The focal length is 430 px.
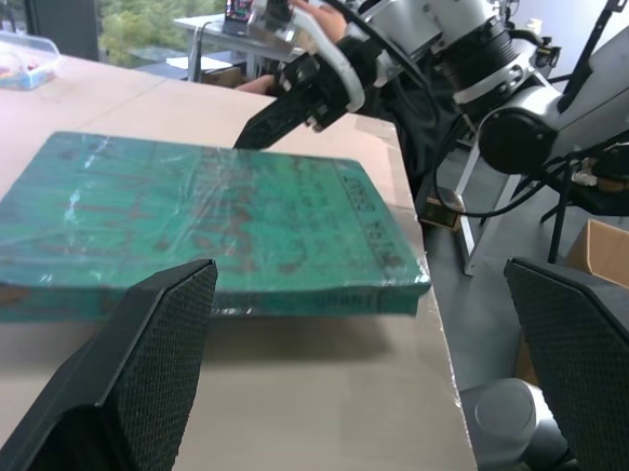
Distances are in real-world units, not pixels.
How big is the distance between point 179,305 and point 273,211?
0.20 metres

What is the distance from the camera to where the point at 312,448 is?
0.20m

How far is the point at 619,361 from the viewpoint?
0.06m

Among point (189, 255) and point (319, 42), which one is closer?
point (189, 255)

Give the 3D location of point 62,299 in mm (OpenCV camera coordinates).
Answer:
(-114, 29, 193)

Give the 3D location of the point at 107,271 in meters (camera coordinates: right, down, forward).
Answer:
(-0.099, 0.017, 0.204)

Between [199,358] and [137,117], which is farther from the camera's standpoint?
[137,117]

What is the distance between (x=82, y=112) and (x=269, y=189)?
1.144ft

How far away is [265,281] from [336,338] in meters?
0.07

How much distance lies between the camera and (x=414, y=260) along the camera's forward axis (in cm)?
25.1

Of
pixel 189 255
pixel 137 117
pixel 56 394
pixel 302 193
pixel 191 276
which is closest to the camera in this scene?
pixel 56 394

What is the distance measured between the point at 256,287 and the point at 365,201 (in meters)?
0.12

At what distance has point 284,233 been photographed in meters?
0.26

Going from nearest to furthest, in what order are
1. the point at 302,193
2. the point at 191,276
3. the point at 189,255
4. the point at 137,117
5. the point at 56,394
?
the point at 56,394, the point at 191,276, the point at 189,255, the point at 302,193, the point at 137,117

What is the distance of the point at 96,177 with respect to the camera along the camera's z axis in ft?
0.89

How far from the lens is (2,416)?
18.7 cm

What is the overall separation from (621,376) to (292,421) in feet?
0.57

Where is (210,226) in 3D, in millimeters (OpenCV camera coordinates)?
(-60, -5, 249)

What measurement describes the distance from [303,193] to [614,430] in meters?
0.25

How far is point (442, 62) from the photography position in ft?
1.13

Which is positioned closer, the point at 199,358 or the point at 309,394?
the point at 199,358

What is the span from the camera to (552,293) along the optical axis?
83 mm

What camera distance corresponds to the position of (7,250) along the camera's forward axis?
0.20m
